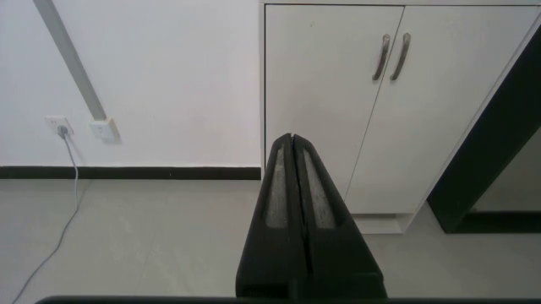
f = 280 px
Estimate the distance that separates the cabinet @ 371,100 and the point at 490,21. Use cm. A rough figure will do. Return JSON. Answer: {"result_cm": 23}
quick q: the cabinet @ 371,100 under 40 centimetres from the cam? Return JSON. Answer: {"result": false}
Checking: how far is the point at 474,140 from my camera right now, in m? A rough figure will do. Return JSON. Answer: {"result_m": 0.80}
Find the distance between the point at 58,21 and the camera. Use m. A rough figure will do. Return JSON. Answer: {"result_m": 0.72}
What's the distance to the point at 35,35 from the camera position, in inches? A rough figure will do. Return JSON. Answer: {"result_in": 30}
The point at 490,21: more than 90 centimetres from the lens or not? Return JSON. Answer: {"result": false}
